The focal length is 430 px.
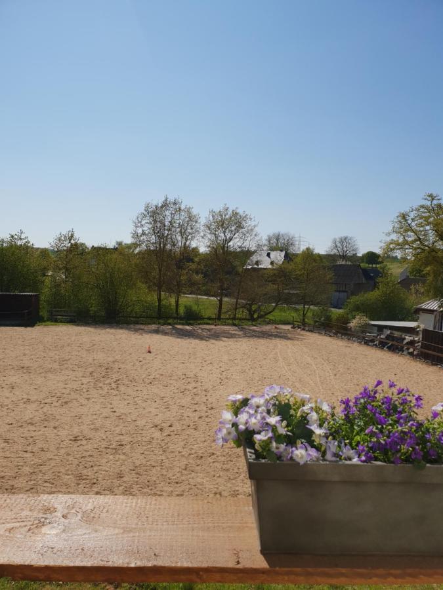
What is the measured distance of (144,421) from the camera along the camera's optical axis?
795 centimetres

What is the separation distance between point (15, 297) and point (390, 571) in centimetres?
2337

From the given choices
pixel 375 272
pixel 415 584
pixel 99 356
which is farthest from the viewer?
pixel 375 272

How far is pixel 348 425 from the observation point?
11.5ft

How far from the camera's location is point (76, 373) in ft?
39.5

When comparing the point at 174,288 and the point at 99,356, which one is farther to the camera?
the point at 174,288

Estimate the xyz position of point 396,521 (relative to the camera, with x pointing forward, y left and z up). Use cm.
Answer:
(300, -121, -157)

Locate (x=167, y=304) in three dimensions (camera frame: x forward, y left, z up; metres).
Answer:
(30.33, 3.76, -0.67)

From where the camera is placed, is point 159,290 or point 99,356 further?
point 159,290

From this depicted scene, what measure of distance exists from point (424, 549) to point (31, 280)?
89.0 ft

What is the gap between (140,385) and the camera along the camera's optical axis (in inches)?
436

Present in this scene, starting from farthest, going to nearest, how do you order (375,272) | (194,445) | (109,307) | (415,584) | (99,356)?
1. (375,272)
2. (109,307)
3. (99,356)
4. (194,445)
5. (415,584)

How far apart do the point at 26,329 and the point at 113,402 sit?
13.4 meters

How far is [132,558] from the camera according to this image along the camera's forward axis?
2943mm

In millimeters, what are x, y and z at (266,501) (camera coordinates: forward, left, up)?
(2994, -308, -1429)

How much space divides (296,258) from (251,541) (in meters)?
33.2

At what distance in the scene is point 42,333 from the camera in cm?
1966

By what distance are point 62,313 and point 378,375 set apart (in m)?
18.0

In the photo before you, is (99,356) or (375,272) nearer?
(99,356)

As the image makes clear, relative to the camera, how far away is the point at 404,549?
3031mm

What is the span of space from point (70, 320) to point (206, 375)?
1472 cm

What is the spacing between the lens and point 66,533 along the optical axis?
130 inches

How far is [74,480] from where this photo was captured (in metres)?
5.23
